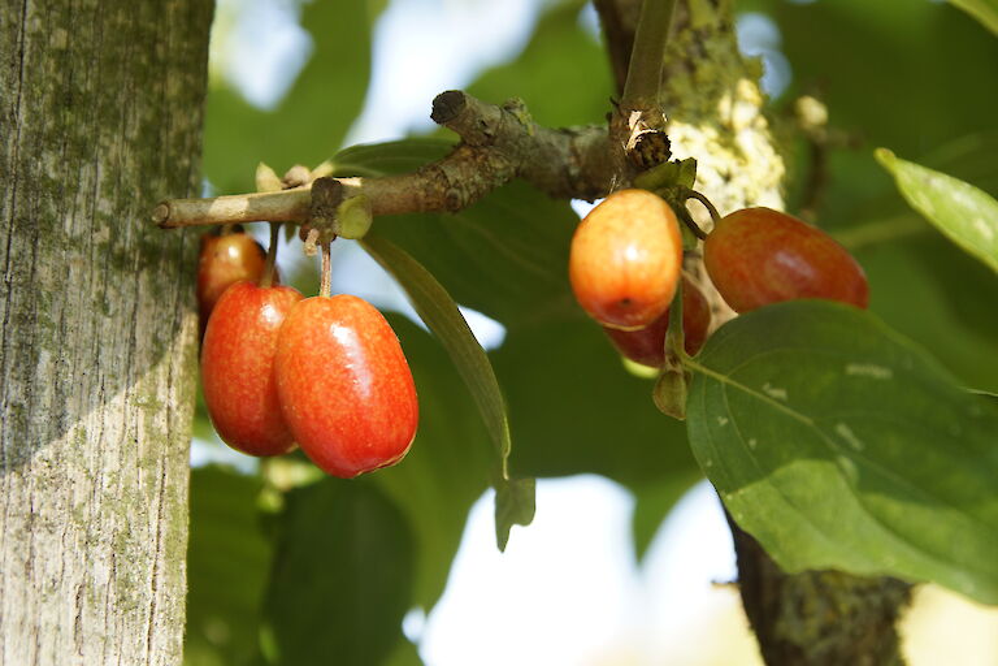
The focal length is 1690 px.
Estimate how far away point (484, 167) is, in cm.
18.1
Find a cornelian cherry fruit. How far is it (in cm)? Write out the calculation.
Location: (345, 385)
Endpoints: (317, 297), (372, 470)
Size in the image = √((372 − 317)² + (470 − 297)²) = 182 px
Physical size ≈ 1.7 cm
Depth = focal length × physical size ÷ size in the image = 1690 × 1.7 ÷ 182 = 15.8 cm
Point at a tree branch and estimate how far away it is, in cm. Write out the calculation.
Location: (441, 180)
Endpoints: (152, 219), (604, 141)
Size in the image = √((604 − 152)² + (219 − 141)²) = 459 px
Physical size ≈ 4.9 cm
Depth = focal length × physical size ÷ size in the image = 1690 × 4.9 ÷ 459 = 18.0 cm
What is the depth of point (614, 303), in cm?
15.1
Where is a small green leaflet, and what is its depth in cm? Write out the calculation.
Location: (469, 372)
Endpoints: (373, 234), (529, 523)
Size in the image = √((529 − 373)² + (523 − 234)²) = 328 px
Physical size ≈ 3.4 cm
Depth = focal length × physical size ÷ size in the image = 1690 × 3.4 ÷ 328 = 17.5 cm
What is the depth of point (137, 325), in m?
0.172
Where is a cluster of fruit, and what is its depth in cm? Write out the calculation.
Location: (730, 258)
Endpoints: (569, 273), (858, 266)
Size in the image = √((858 − 569)² + (273 − 266)²) = 289 px
Physical size ≈ 2.7 cm
Depth = focal length × physical size ÷ size in the image = 1690 × 2.7 ÷ 289 = 15.8 cm
